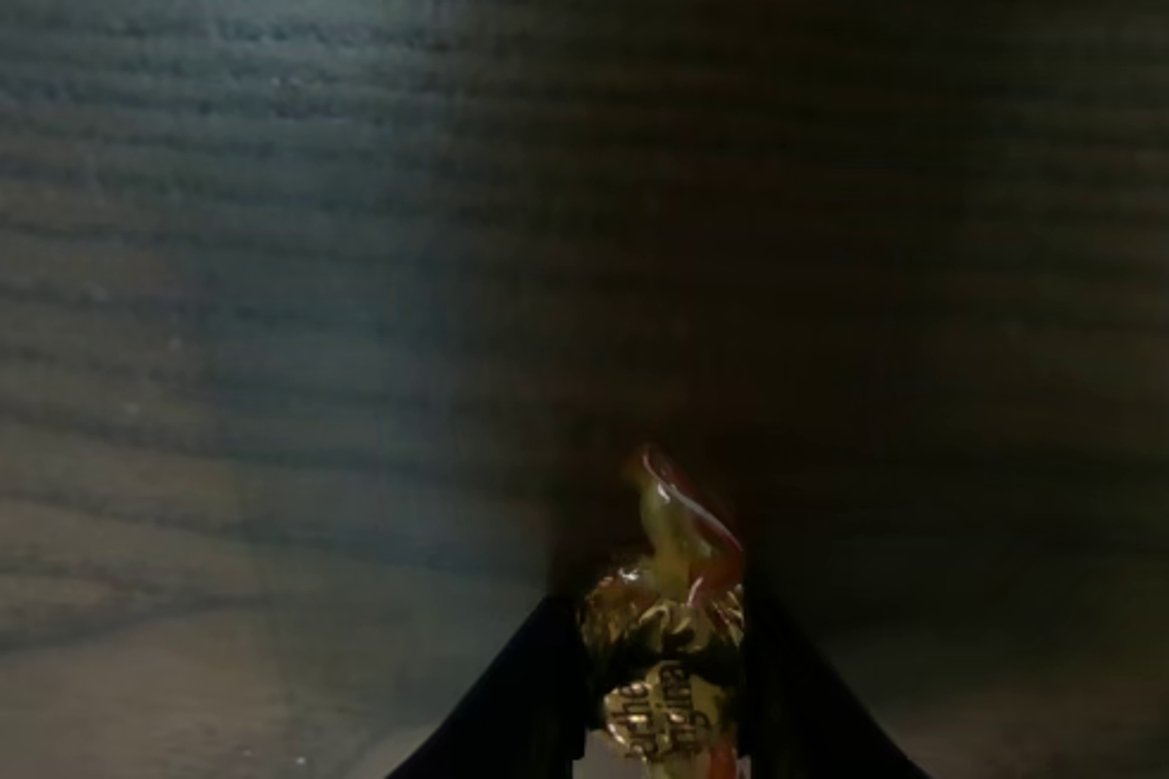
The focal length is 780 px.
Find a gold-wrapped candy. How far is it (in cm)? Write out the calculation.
Pixel: (661, 613)
Endpoints: (580, 612), (742, 612)
Apparent size = 742 − 580 = 162 px
Physical size ≈ 1.7 cm
Depth = focal length × physical size ÷ apparent size = 780 × 1.7 ÷ 162 = 8.2 cm
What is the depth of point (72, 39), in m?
0.068
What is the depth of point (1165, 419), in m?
0.086
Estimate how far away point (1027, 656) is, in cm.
9.8
